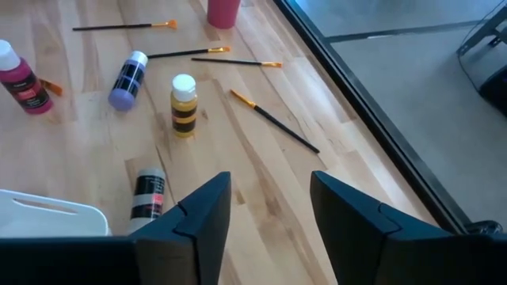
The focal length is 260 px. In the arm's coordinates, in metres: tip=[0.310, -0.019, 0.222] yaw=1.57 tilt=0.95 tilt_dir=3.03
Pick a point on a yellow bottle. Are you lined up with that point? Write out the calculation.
Yellow bottle: at (184, 95)
Where the gripper would land, going straight down: (228, 263)
Gap right in the image: about -0.071 m
Gap up in the image: about 0.168 m
Image right, in the arm's axes = (cos(yaw), sin(yaw)) = (cos(1.57), sin(1.57)) = (0.001, 1.000)
Image up, in the arm's axes = (-sin(yaw), cos(yaw)) = (-1.000, 0.001)
Move = gap right * image right + gap up * image up = -0.071 * (0.001, 1.000) + 0.168 * (-1.000, 0.001) = (-0.168, -0.071) m
Target = tip + move = (0.310, -0.019) + (-0.168, -0.071) = (0.142, -0.090) m
Length of the move = sqrt((-0.168)^2 + (-0.071)^2) = 0.182 m
Lined up (within 0.02 m)? 0.182 >= 0.02, so no
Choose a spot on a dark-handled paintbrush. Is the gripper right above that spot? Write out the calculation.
Dark-handled paintbrush: at (226, 48)
Where the gripper would land, going straight down: (228, 263)
Gap right in the image: about -0.028 m
Gap up in the image: about 0.375 m
Image right, in the arm's axes = (cos(yaw), sin(yaw)) = (cos(1.57), sin(1.57)) = (0.001, 1.000)
Image up, in the arm's axes = (-sin(yaw), cos(yaw)) = (-1.000, 0.001)
Move = gap right * image right + gap up * image up = -0.028 * (0.001, 1.000) + 0.375 * (-1.000, 0.001) = (-0.375, -0.028) m
Target = tip + move = (0.310, -0.019) + (-0.375, -0.028) = (-0.065, -0.047) m
Length of the move = sqrt((-0.375)^2 + (-0.028)^2) = 0.376 m
Lined up (within 0.02 m)? 0.376 >= 0.02, so no
